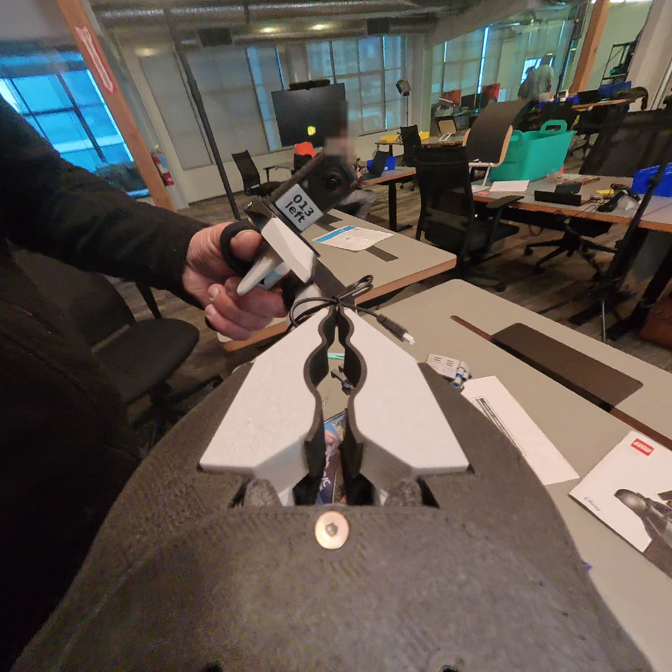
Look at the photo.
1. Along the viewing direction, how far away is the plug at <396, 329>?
Approx. 6.7 in.
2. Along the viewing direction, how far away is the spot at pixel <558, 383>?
Approx. 21.7 in.
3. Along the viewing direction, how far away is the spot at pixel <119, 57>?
Approx. 192.7 in.
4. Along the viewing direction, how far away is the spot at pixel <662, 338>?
Approx. 59.6 in.
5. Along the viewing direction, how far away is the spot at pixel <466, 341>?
Approx. 26.9 in.
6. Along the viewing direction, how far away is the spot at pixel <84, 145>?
Approx. 167.7 in.
